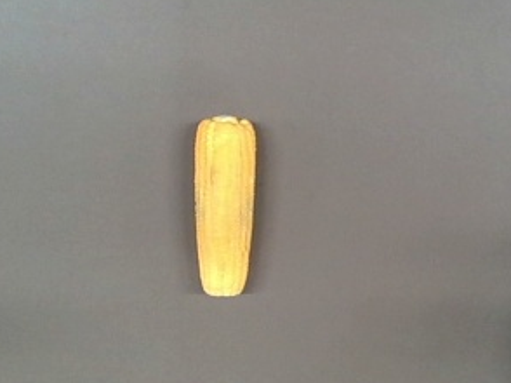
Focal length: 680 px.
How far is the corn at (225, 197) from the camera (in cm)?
58.4
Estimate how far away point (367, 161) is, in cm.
60.7
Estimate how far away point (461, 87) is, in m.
0.600
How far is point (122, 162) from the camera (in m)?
0.599
